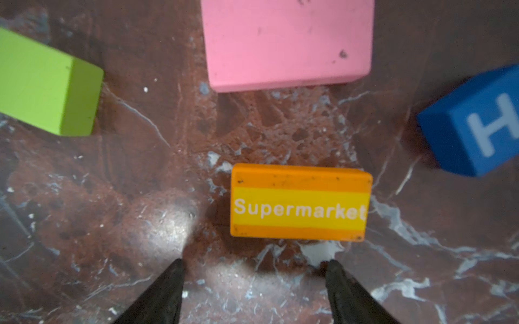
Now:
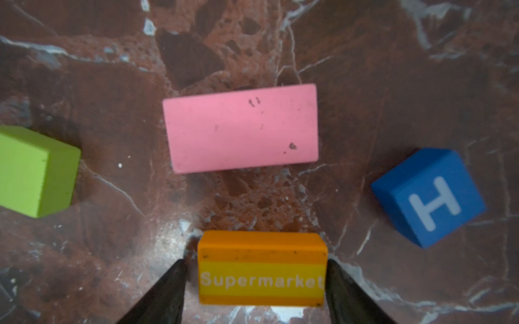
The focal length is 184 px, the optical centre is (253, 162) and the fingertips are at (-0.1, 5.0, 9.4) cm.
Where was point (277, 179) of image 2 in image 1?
[315, 108]
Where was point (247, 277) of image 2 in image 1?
[284, 205]
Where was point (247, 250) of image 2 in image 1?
[285, 175]
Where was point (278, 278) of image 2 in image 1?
[317, 208]
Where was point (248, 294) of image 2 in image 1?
[284, 225]
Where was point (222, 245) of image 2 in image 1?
[258, 170]
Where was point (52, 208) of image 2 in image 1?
[74, 130]
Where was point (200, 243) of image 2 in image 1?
[235, 169]
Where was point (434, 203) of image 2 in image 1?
[494, 125]
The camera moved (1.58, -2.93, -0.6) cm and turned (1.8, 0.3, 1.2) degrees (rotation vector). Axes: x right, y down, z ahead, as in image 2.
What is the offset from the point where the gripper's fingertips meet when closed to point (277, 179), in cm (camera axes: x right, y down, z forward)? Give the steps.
Match in image 1: (315, 108)
Lens distortion: small
With the camera's turn undone = (315, 108) rotated by (-1.8, -0.3, -1.2) degrees = (312, 113)
Shift in y = 113 − 179 = -66 px
Pixels from centre = 113 − 162 = -49 px
Depth = (focal length × move down − pixels from centre × move ahead) / shift = (184 × (-2.93) − (-49) × (-0.6)) / (-66) = (-539.12 − 29.4) / (-66) = -568.52 / (-66) = 8.6 cm
Right of the camera = (x − centre x) × depth / focal length = (277 − 253) × 8.6 / 184 = 1.1 cm
Down from the camera = (y − centre y) × depth / focal length = (179 − 162) × 8.6 / 184 = 0.8 cm
Offset = (right, down, depth) − fingertips = (1.1, 0.8, 8.6) − (-0.1, 5.0, 9.4) = (1.2, -4.2, -0.8) cm
Would closing now pinch that exact spot? no
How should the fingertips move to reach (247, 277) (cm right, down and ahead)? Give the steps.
Match in image 1: (284, 205)
Lens distortion: small
With the camera's turn undone = (284, 205) rotated by (-1.8, -0.3, -1.2) degrees = (284, 210)
Shift in y = 210 − 277 = -67 px
Pixels from centre = 210 − 162 = 48 px
Depth = (focal length × move down − pixels from centre × move ahead) / shift = (184 × (-2.93) − 48 × (-0.6)) / (-67) = (-539.12 − (-28.8)) / (-67) = -510.32 / (-67) = 7.6 cm
Right of the camera ≈ -0.2 cm
Down from the camera ≈ 4.5 cm
Offset = (right, down, depth) − fingertips = (-0.2, 4.5, 7.6) − (-0.1, 5.0, 9.4) = (-0.1, -0.5, -1.8) cm
Would closing now pinch that exact spot? maybe
